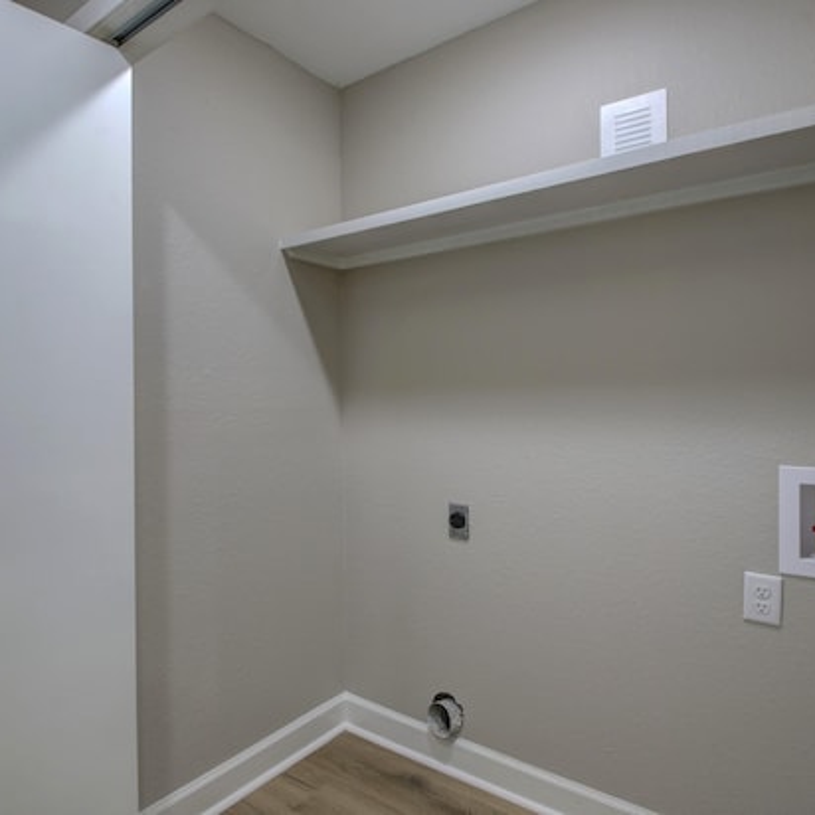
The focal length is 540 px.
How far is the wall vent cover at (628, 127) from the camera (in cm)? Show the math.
Opposite edges: (598, 123), (667, 123)
Real size ≈ 20.1 cm
Size in the image = 667 − 598 = 69 px
Distance from the camera = focal length × real size ÷ size in the image = 540 × 20.1 ÷ 69 = 157.3 cm
